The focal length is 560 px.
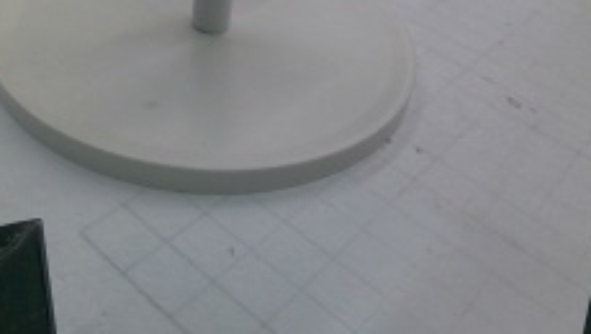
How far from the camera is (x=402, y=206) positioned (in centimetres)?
23.1

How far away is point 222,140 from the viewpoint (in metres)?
0.227

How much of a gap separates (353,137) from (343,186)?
0.022 m

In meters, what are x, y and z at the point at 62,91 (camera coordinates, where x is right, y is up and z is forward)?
(-0.098, 0.032, 0.232)

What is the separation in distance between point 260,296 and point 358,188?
0.069 meters

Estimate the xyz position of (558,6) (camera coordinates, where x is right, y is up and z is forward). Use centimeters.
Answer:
(17.3, 10.5, 38.8)

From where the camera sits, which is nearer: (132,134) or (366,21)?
(132,134)

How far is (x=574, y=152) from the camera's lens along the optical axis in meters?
0.276

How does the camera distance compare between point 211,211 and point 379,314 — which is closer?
point 379,314

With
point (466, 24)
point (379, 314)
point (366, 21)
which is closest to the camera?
point (379, 314)

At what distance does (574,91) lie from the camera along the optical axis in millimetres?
315

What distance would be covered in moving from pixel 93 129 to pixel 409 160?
5.31 inches

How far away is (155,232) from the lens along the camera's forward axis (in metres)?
0.201

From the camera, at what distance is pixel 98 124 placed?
0.726 ft

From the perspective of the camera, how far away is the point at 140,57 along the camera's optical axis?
0.257 meters

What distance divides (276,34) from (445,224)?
0.130m

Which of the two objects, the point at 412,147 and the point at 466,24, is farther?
the point at 466,24

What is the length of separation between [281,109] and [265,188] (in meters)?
0.042

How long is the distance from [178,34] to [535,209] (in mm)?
182

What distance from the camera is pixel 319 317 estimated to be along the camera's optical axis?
0.612ft

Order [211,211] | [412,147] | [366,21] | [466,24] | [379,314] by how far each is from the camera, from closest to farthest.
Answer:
[379,314]
[211,211]
[412,147]
[366,21]
[466,24]

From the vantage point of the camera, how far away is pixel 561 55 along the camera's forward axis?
13.45 inches

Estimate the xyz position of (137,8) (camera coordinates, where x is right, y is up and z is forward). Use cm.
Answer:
(-8.0, 8.0, 28.5)
